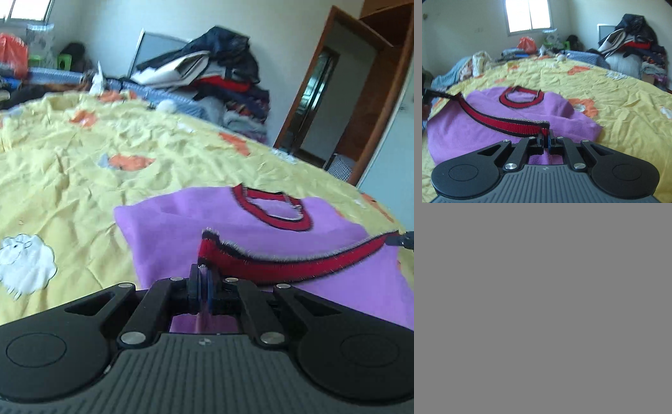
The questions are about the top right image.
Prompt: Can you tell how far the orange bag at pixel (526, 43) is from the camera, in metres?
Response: 1.503 metres.

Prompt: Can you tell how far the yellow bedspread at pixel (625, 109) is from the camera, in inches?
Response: 9.1 inches.

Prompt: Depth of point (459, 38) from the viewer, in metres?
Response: 1.454 metres.

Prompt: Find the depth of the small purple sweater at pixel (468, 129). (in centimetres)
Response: 22.8 centimetres.

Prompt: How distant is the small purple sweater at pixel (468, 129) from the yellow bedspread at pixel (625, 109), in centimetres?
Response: 37.2 centimetres.

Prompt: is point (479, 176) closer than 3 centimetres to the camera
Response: No.

